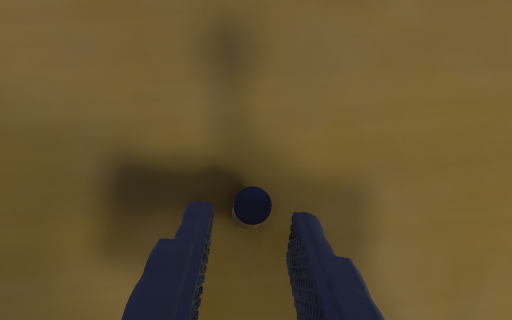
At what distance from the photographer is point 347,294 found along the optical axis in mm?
134

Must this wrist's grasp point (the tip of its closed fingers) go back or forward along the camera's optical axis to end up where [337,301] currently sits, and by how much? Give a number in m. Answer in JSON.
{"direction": "back", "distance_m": 0.077}

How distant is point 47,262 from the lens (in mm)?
239

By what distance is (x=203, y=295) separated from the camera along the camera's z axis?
0.791 feet

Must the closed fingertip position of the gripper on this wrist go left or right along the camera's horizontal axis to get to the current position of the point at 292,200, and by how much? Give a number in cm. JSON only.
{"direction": "right", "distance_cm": 2.2}

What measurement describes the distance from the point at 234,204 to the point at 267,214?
0.052ft

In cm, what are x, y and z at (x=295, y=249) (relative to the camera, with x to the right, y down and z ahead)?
(1.5, 3.5, 18.2)

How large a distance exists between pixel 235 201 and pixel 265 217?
16 mm

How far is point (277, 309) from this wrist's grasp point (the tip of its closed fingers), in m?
0.060

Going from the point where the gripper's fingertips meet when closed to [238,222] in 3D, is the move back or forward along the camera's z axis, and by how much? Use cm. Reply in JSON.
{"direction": "forward", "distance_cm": 2.6}

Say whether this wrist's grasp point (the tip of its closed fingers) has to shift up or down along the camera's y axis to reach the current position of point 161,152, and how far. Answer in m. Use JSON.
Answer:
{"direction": "up", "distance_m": 0.036}

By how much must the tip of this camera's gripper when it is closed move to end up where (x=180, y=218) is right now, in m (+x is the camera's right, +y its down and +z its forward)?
(-0.038, -0.001, 0.042)

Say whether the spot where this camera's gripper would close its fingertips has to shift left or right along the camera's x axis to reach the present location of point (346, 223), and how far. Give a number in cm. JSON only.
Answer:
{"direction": "right", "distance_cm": 5.2}

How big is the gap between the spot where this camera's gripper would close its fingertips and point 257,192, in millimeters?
21

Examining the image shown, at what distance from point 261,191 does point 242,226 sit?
3.0 centimetres

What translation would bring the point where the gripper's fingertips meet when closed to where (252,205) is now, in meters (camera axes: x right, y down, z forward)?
(0.001, -0.011, 0.010)

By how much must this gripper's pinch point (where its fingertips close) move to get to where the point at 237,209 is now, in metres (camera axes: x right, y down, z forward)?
(-0.006, -0.009, 0.010)

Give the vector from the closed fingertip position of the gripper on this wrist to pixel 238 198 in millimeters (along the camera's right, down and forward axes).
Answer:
(-6, -14, 11)

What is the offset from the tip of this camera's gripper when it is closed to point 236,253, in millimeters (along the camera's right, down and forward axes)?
(-8, 18, 41)

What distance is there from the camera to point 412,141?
0.874 feet
